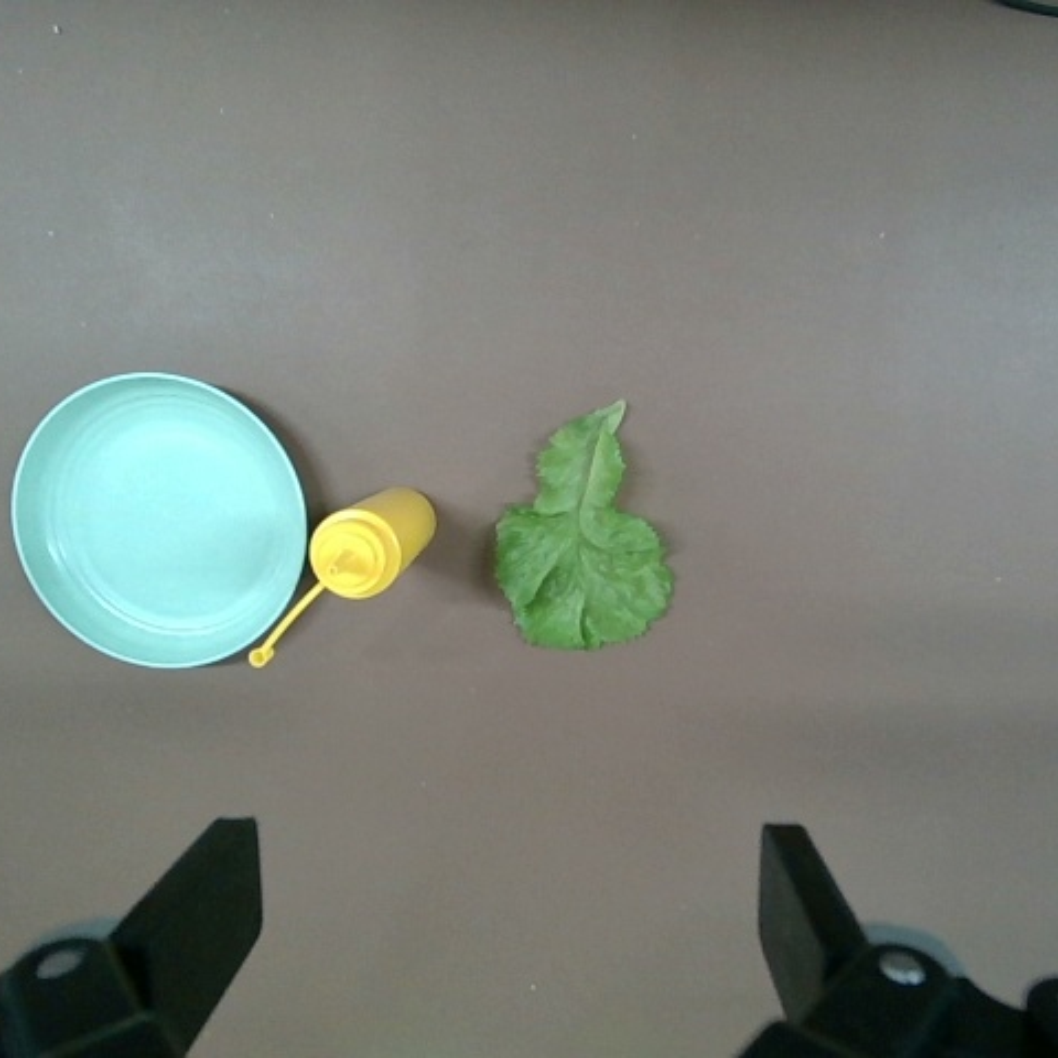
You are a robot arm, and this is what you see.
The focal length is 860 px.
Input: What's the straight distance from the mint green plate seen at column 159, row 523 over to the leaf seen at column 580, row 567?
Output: 0.29 m.
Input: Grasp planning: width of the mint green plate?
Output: 0.20 m.
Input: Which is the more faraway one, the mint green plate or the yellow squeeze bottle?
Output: The mint green plate.
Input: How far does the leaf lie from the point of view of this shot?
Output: 0.57 m.
